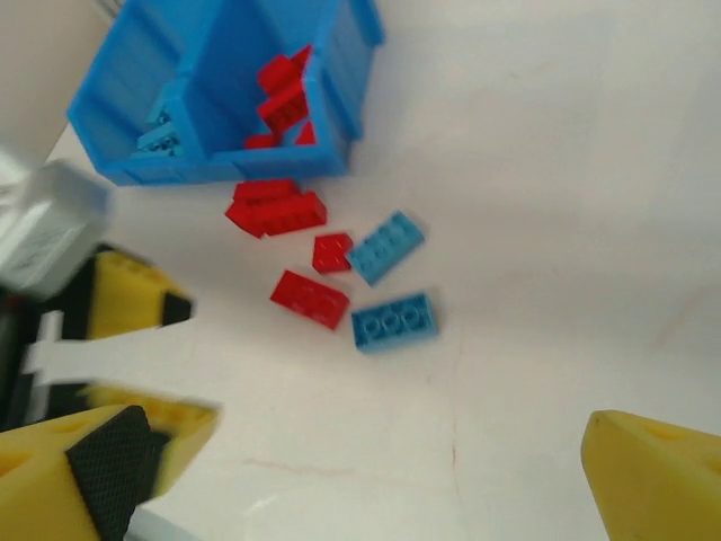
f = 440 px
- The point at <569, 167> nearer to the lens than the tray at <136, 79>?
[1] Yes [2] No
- [1] Yes
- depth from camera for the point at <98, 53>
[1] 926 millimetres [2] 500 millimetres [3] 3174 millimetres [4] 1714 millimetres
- [2] 500 millimetres
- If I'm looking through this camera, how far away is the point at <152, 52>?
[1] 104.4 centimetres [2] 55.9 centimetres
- [2] 55.9 centimetres
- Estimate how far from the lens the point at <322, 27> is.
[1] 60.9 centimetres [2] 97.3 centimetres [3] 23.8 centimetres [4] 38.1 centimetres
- [4] 38.1 centimetres
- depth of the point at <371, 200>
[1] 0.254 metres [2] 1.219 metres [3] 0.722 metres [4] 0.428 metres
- [4] 0.428 metres
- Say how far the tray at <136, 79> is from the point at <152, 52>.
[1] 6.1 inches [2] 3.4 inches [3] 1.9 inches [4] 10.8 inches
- [3] 1.9 inches
